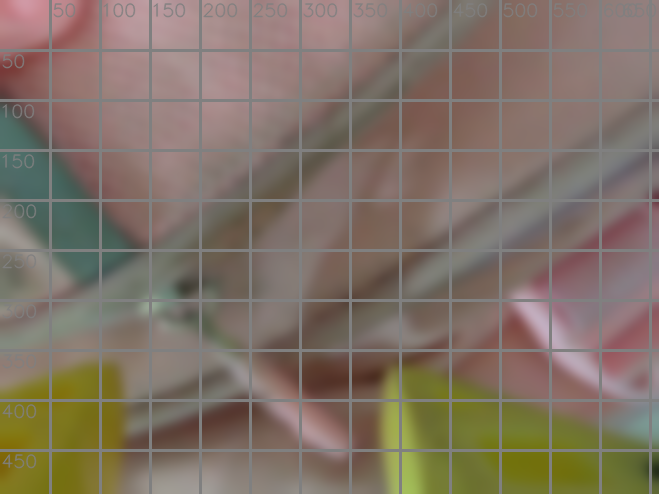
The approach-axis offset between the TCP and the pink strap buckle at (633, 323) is 19 mm.
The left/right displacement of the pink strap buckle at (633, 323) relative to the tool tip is 68 mm right.
